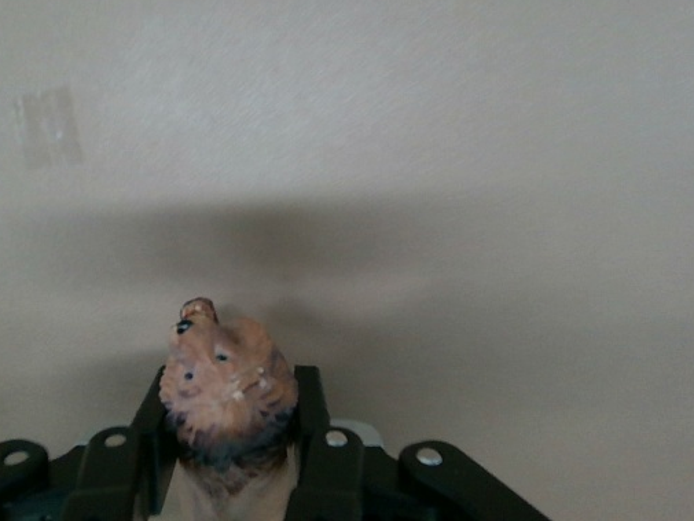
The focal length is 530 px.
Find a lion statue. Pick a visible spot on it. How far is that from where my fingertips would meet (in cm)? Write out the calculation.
Where the fingertips would meet: pixel (237, 398), depth ≈ 16.4 cm
Lion statue: pixel (224, 381), depth ≈ 12.1 cm
Forward = object depth − fingertip depth = 12.1 − 16.4 = -4.3 cm
Right of the fingertips ≈ 0.0 cm
Down from the fingertips ≈ -2.0 cm
Distance = √(forward² + right² + down²) = √((-4.3)² + 0.0² + (-2.0)²) = 4.7 cm
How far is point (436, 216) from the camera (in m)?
0.21
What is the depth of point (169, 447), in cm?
13.9
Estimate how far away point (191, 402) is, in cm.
12.1
